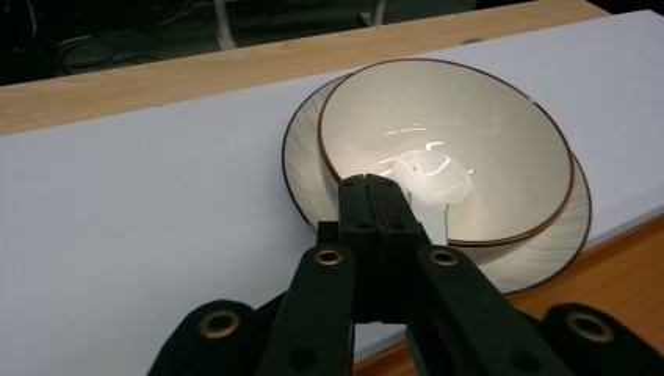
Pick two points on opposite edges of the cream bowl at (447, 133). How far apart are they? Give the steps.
Real span: about 11.4 cm
Opposite edges: (339, 86), (561, 209)
Span in pixels = sqrt((561 - 339)^2 + (209 - 86)^2) = 254 px
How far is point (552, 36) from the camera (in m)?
0.378
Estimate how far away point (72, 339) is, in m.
0.156
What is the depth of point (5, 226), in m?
0.188
